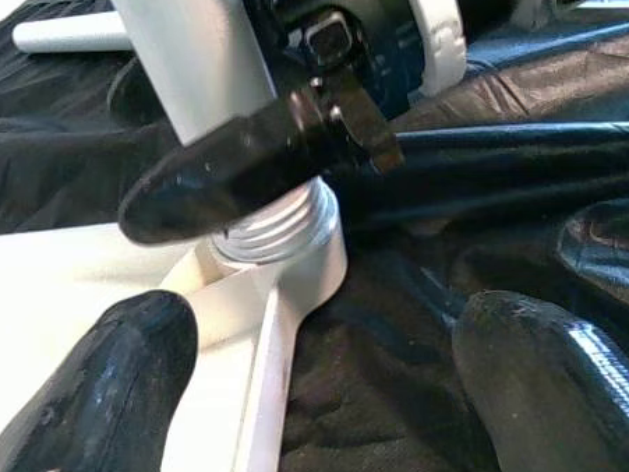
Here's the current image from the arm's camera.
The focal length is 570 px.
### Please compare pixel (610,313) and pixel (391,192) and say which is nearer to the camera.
pixel (610,313)

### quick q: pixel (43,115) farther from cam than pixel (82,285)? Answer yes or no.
yes

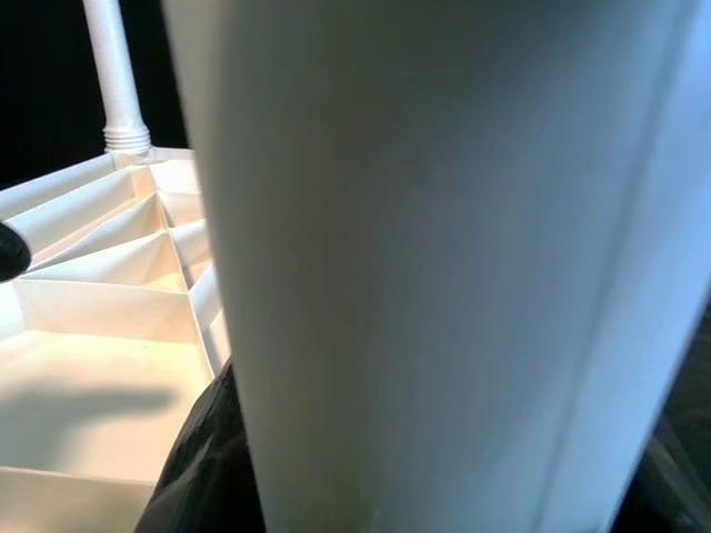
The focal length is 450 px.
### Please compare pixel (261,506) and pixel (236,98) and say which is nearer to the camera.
pixel (236,98)

